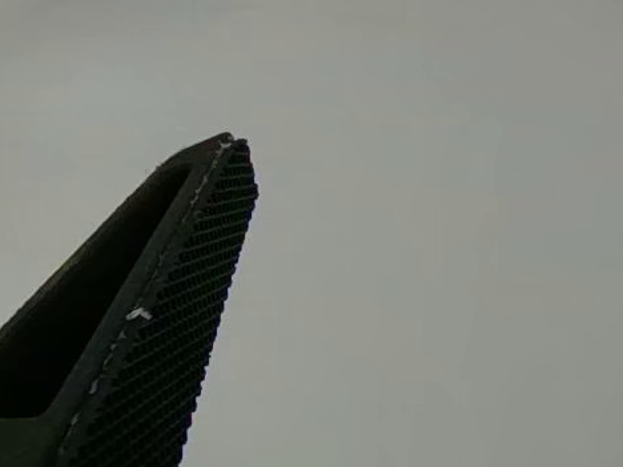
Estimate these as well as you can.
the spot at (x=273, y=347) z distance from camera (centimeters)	28
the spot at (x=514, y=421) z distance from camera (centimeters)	25
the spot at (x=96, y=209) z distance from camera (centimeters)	34
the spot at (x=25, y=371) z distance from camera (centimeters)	9
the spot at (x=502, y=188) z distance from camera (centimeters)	33
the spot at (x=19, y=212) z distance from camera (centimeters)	34
